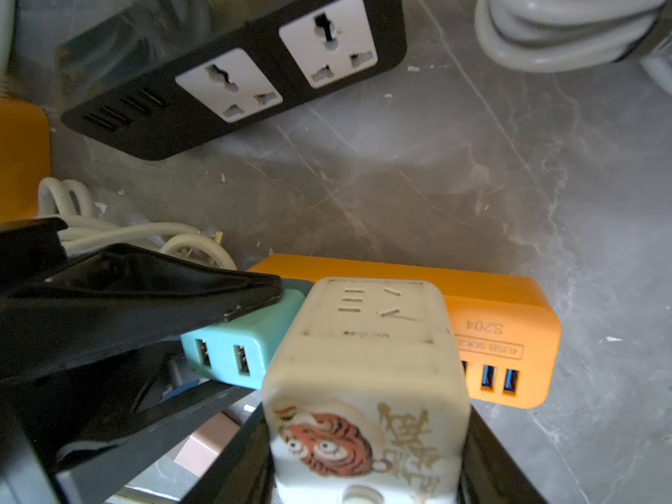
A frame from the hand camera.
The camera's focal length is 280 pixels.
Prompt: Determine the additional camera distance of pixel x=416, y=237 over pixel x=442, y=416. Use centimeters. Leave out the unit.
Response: 11.0

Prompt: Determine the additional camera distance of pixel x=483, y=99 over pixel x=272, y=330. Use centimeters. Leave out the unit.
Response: 3.4

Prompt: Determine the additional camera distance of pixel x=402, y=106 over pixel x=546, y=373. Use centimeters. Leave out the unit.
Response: 4.5

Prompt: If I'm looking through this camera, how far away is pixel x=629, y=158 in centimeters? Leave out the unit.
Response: 13.8

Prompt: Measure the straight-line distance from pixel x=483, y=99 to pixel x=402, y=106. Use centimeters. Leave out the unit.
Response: 4.3

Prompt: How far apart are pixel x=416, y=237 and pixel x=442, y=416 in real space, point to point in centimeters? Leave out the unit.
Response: 12.1

